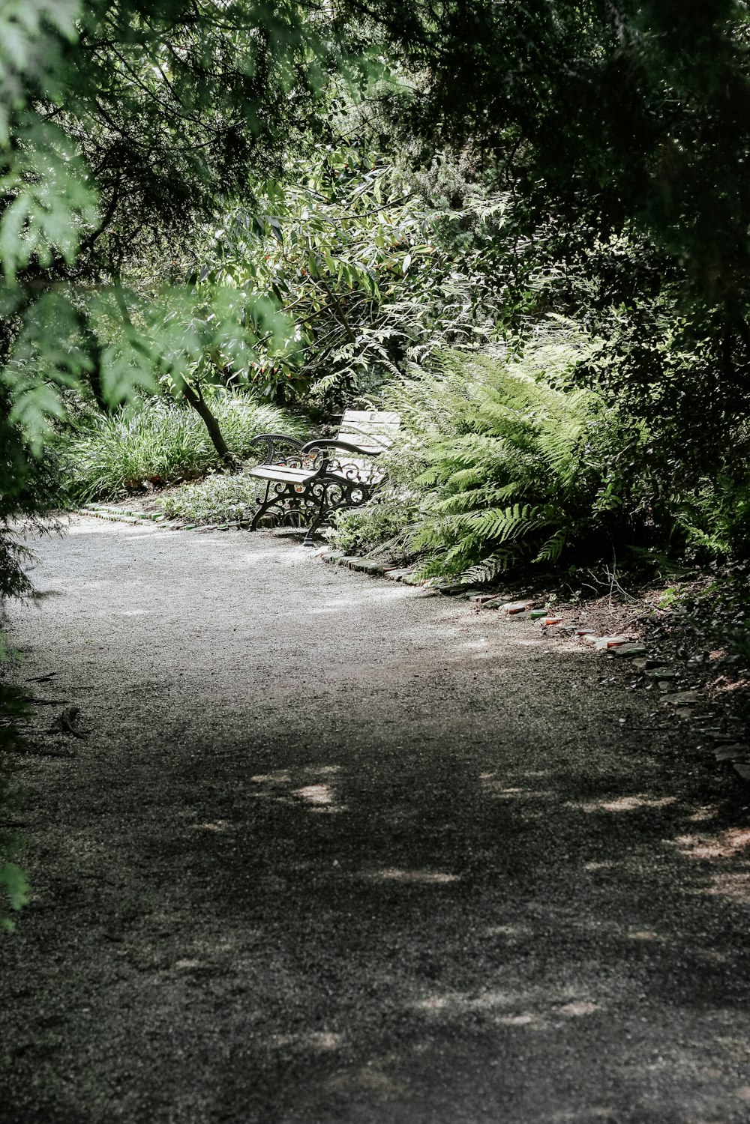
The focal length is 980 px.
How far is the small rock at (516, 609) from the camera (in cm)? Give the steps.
Edges: (499, 610), (533, 604)
Real span ≈ 23.8 cm
Apparent span = √((533 − 499)² + (610 − 604)²) = 35 px
Distance from the camera = focal length × real span ÷ apparent span = 980 × 23.8 ÷ 35 = 666.4 cm
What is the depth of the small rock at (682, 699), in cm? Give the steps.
Edges: (660, 700), (698, 695)
Real span ≈ 18.7 cm
Apparent span = √((698 − 660)² + (700 − 695)²) = 38 px
Distance from the camera = focal length × real span ÷ apparent span = 980 × 18.7 ÷ 38 = 482.3 cm
